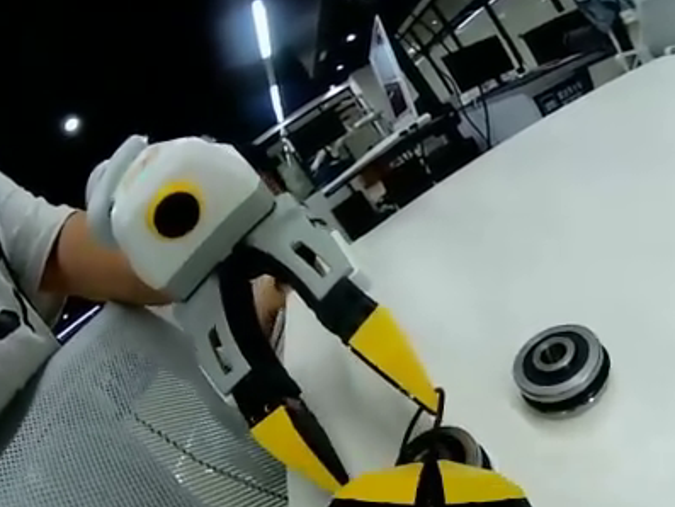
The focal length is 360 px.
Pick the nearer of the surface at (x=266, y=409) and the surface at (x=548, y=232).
surface at (x=266, y=409)
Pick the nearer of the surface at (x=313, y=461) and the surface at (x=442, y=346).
surface at (x=313, y=461)
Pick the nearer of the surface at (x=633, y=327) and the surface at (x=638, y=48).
surface at (x=633, y=327)
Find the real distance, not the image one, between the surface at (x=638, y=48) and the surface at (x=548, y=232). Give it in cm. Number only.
246.2
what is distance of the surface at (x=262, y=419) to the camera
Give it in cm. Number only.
14.3
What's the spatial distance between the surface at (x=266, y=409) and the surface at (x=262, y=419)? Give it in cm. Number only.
0.5
